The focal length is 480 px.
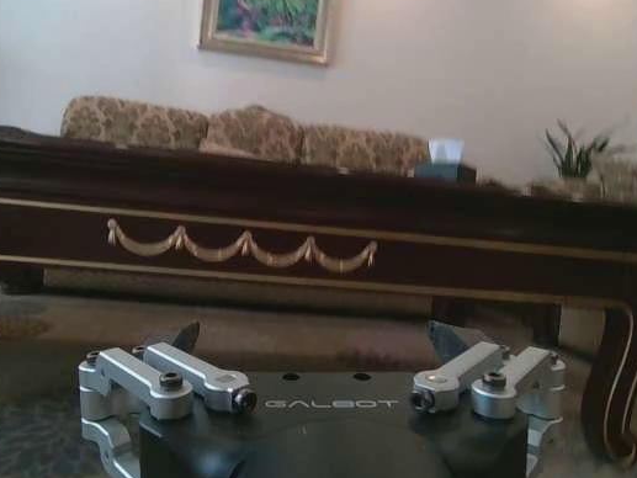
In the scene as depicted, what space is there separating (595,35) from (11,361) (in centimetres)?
371.6

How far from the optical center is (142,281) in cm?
189.7

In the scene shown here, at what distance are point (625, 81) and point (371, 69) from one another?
175.7 cm

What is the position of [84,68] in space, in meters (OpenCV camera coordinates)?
(-1.349, -0.985, 2.656)

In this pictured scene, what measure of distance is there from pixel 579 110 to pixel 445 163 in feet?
8.30

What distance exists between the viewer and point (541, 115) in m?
3.18

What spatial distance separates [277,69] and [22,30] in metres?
1.47

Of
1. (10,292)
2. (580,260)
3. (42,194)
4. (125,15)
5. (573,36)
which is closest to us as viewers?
(42,194)

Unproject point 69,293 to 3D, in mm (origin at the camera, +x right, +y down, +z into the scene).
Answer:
(-1003, 222, 1889)

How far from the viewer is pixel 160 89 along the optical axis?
8.999ft

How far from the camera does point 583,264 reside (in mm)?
925

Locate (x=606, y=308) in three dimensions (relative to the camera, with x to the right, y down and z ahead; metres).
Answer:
(0.544, 0.131, 0.943)

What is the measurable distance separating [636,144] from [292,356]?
10.068 ft

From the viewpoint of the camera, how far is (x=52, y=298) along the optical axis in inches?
71.41

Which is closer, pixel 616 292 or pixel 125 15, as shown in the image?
pixel 616 292

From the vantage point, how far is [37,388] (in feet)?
3.28

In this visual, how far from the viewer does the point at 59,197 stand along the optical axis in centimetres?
73.9

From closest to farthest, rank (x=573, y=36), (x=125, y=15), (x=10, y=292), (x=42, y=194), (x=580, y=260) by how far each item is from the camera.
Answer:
(x=42, y=194)
(x=580, y=260)
(x=10, y=292)
(x=125, y=15)
(x=573, y=36)

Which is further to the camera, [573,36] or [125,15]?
[573,36]

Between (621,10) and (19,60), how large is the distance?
382.0cm

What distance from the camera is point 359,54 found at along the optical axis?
116.05 inches

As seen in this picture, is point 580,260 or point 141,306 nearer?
point 580,260

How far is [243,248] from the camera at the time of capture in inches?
31.63
